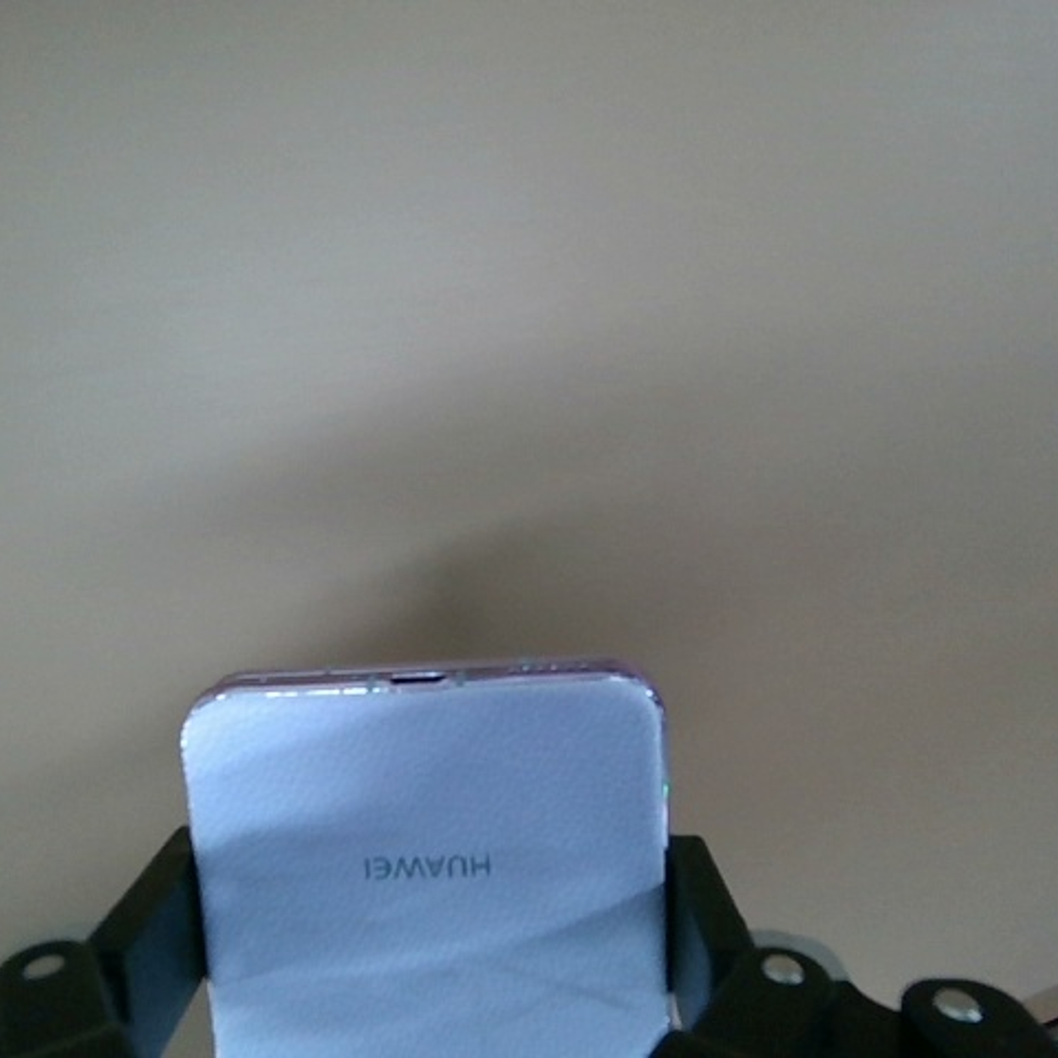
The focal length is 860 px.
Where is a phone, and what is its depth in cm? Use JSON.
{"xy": [430, 847], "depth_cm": 13.8}
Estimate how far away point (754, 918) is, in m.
0.35
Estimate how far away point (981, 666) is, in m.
0.34
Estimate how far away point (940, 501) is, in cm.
32.7
